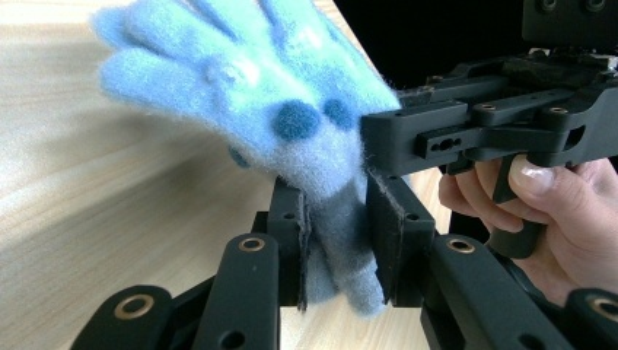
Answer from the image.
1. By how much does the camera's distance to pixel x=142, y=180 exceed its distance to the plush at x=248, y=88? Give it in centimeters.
I'd say 4.9 centimeters.
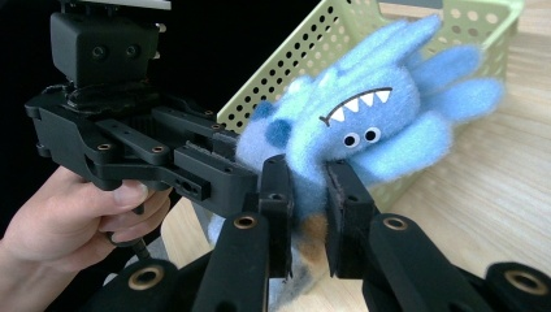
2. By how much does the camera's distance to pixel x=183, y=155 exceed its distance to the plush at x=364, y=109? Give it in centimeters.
I'd say 3.7 centimeters.
